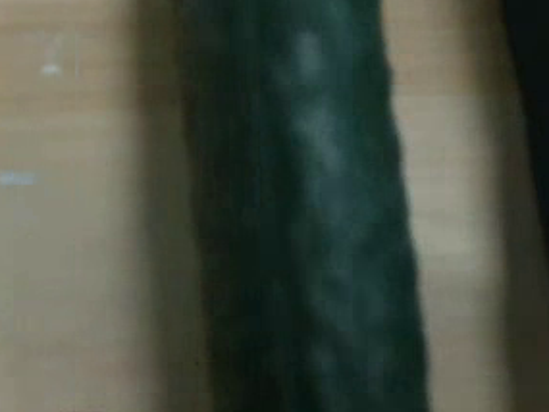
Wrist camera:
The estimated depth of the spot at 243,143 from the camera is 195 millimeters.
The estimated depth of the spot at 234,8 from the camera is 201 millimeters.
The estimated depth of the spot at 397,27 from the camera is 239 millimeters.
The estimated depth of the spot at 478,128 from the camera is 235 millimeters.
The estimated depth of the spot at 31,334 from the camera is 213 millimeters.
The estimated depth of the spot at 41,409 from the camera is 210 millimeters.
